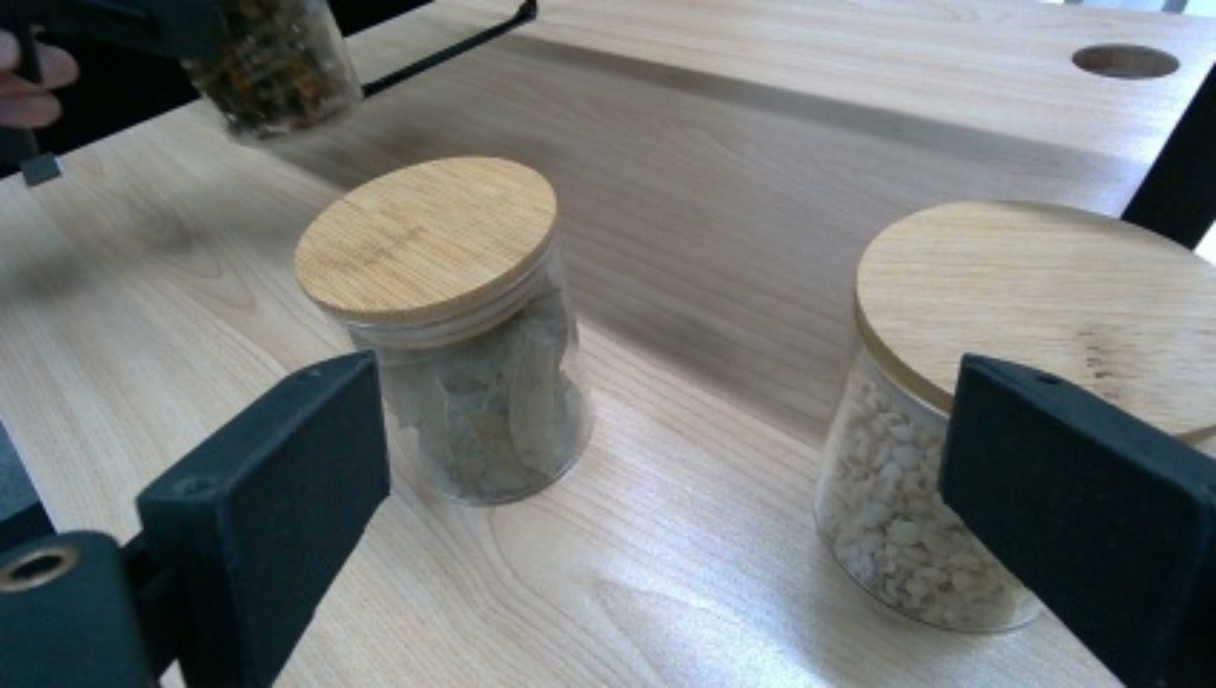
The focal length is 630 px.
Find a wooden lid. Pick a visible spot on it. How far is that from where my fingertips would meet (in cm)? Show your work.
Where the fingertips would meet: at (655, 379), depth: about 11.2 cm
Wooden lid: at (431, 236), depth: about 15.4 cm
Forward = object depth - fingertip depth = 15.4 - 11.2 = 4.2 cm
Right of the fingertips: about -5.2 cm
Down from the fingertips: about -3.3 cm
Total distance = sqrt(forward^2 + right^2 + down^2) = sqrt(4.2^2 + (-5.2)^2 + (-3.3)^2) = 7.5 cm
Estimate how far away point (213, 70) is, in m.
0.249
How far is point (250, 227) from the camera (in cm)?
33.9
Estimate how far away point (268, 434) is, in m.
0.067
